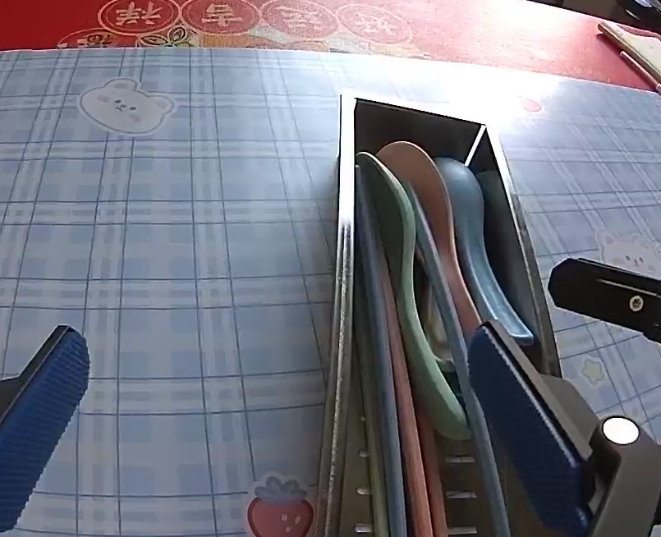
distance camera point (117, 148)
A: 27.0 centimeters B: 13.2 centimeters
A
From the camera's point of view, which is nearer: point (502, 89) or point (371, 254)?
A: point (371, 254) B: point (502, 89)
A
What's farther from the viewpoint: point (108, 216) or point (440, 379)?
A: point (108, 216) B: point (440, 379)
A
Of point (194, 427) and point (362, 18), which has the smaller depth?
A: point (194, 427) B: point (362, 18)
A
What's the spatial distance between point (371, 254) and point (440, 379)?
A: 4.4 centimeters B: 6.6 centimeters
B
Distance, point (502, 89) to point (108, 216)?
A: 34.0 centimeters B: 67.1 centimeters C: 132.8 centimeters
A
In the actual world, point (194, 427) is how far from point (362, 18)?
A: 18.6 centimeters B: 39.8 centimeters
B
